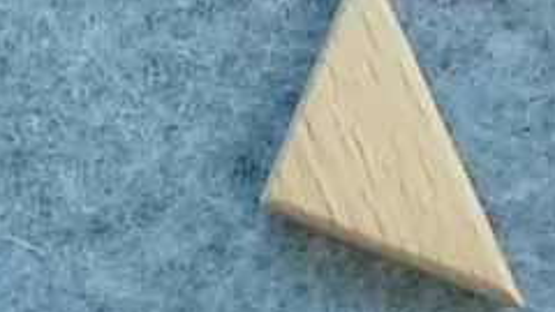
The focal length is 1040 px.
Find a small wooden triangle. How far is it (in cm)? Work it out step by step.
Location: (368, 172)
Edge pixels: (267, 206), (444, 127)
Size in pixels = √((444 - 267)² + (206 - 127)²) = 194 px
Physical size ≈ 2.4 cm
Depth = focal length × physical size / size in pixels = 1040 × 2.4 / 194 = 12.9 cm
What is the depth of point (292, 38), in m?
0.14
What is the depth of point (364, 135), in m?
0.13
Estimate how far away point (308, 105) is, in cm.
13.1
